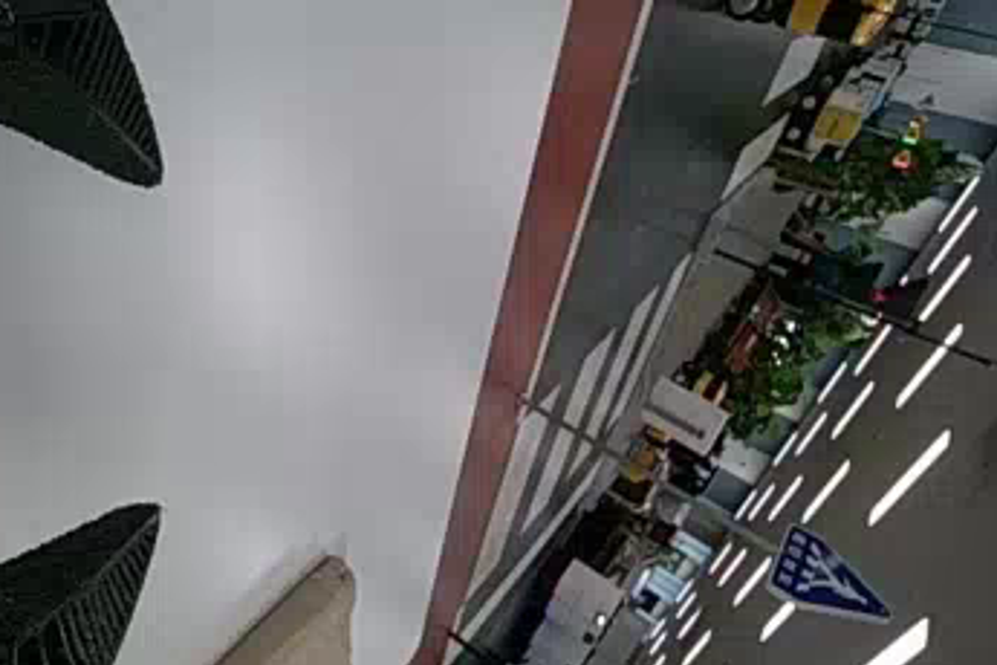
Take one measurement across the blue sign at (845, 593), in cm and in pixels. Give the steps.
Real size: about 54.1 cm
Edges: (778, 555), (888, 618)
Size in the image = sqrt((888 - 778)^2 + (618 - 555)^2) = 127 px
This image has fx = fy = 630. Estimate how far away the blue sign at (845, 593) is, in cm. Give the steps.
Depth = focal length * real size / size in the image = 630 * 54.1 / 127 = 268.4 cm
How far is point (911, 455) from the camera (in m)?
5.571
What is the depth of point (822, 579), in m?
2.831
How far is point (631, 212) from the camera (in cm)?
368.3
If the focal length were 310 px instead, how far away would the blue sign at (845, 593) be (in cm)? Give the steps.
Depth = focal length * real size / size in the image = 310 * 54.1 / 127 = 132.1 cm
